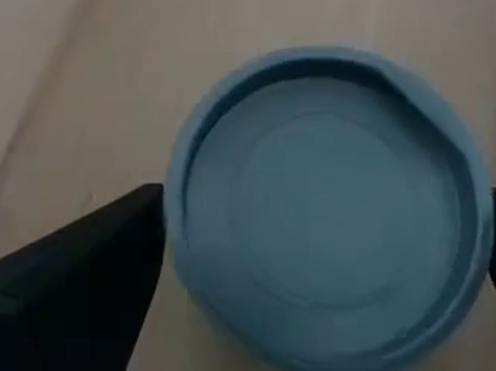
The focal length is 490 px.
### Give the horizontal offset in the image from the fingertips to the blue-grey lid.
left: 0.1 cm

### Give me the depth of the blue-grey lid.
10.3 cm

